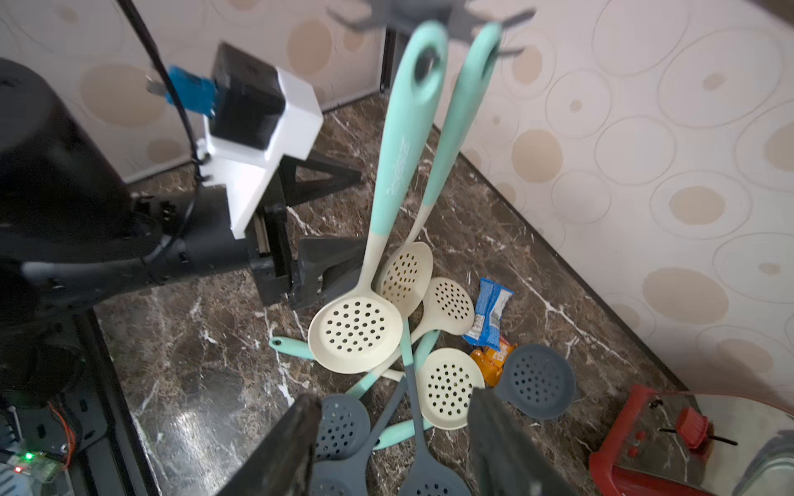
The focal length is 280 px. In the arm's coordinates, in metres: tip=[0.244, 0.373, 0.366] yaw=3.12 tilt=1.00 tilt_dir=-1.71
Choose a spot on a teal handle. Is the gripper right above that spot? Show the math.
Teal handle: pixel (285, 345)
Spot straight below the gripper: (353, 413)
Offset right in the picture ≈ -0.107 m
Offset up in the picture ≈ 0.082 m
Picture right, in the arm's axes = (cos(yaw), sin(yaw)) = (cos(3.12), sin(3.12)) = (-1.000, 0.022)
Picture up, in the arm's axes = (-sin(yaw), cos(yaw)) = (-0.022, -1.000)
Move = offset right · picture right + offset up · picture up = -0.107 · (-1.000, 0.022) + 0.082 · (-0.022, -1.000) = (0.105, -0.084) m
New position = tip + move = (0.244, 0.373) + (0.105, -0.084) = (0.349, 0.289) m
Distance to move = √(0.105² + (-0.084)²) = 0.134 m
Lined up (within 0.02 m)? 0.134 ≥ 0.02, so no
